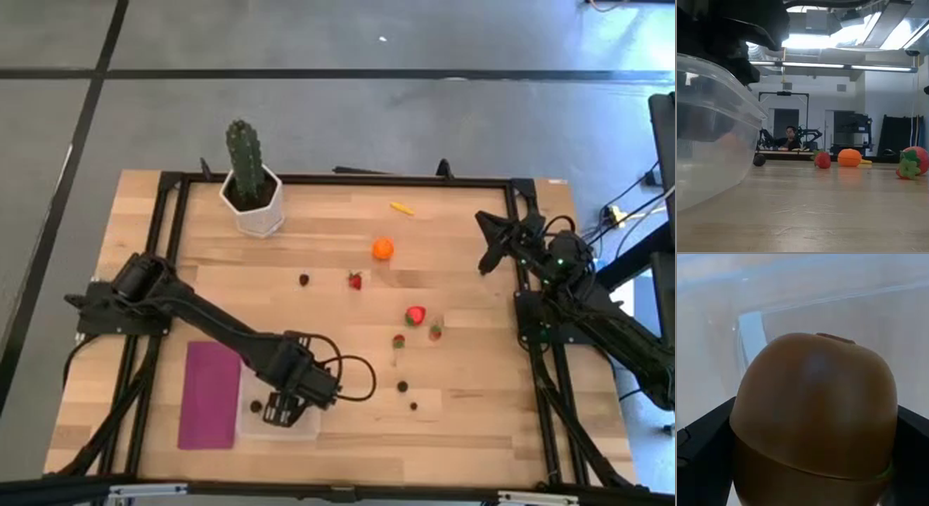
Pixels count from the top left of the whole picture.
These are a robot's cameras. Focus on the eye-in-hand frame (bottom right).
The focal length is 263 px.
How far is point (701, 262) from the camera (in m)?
0.128
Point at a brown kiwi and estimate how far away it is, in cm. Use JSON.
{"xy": [813, 413], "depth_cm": 7.1}
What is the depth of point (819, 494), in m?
0.070
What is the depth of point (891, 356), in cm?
14.0
